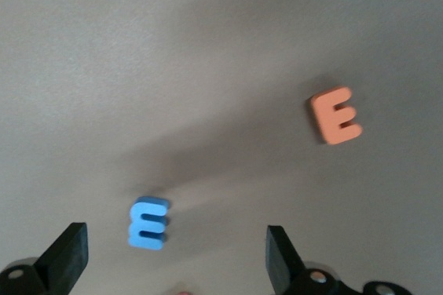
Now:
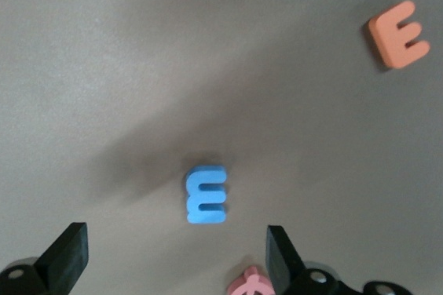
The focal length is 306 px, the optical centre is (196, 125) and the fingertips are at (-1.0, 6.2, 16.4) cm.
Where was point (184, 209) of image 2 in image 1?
[126, 233]
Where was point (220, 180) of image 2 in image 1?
[160, 213]
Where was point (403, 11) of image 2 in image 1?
[340, 95]
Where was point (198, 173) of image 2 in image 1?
[142, 204]
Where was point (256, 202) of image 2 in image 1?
[192, 238]
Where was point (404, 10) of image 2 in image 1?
[342, 95]
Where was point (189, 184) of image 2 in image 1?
[133, 212]
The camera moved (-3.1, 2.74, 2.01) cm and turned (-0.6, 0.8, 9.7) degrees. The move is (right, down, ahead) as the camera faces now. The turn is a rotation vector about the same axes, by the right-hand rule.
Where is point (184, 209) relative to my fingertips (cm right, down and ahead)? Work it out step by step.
In image 1: (126, 233)
Lens distortion: small
Without the rotation = (126, 233) rotated by (0.6, -0.8, -9.7) degrees = (141, 240)
Shift in x = 141 - 184 = -43 px
Pixels from centre = 141 - 196 = -55 px
Depth = (focal length * move right - pixels from centre * move ahead) / shift = (306 * (-3.1) - (-55) * 2.01) / (-43) = (-948.6 - (-110.55)) / (-43) = -838.05 / (-43) = 19.5 cm
Right of the camera = (x - centre x) * depth / focal length = (184 - 196) * 19.5 / 306 = -0.8 cm
Down from the camera = (y - centre y) * depth / focal length = (209 - 125) * 19.5 / 306 = 5.4 cm
From the fingertips = (right, down, depth) - fingertips = (-0.8, 5.4, 19.5) - (-1.0, 6.2, 16.4) = (0.2, -0.8, 3.1) cm
Would closing now pinch that exact spot? no
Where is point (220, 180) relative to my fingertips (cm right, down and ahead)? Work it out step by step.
In image 1: (160, 213)
Lens distortion: small
Without the rotation = (160, 213) rotated by (0.6, -0.8, -9.7) degrees = (171, 215)
Shift in x = 171 - 220 = -49 px
Pixels from centre = 171 - 196 = -25 px
Depth = (focal length * move right - pixels from centre * move ahead) / shift = (306 * (-3.1) - (-25) * 2.01) / (-49) = (-948.6 - (-50.25)) / (-49) = -898.35 / (-49) = 18.3 cm
Right of the camera = (x - centre x) * depth / focal length = (220 - 196) * 18.3 / 306 = 1.4 cm
Down from the camera = (y - centre y) * depth / focal length = (180 - 125) * 18.3 / 306 = 3.3 cm
From the fingertips = (right, down, depth) - fingertips = (1.4, 3.3, 18.3) - (-1.0, 6.2, 16.4) = (2.4, -2.9, 1.9) cm
Would closing now pinch that exact spot? no
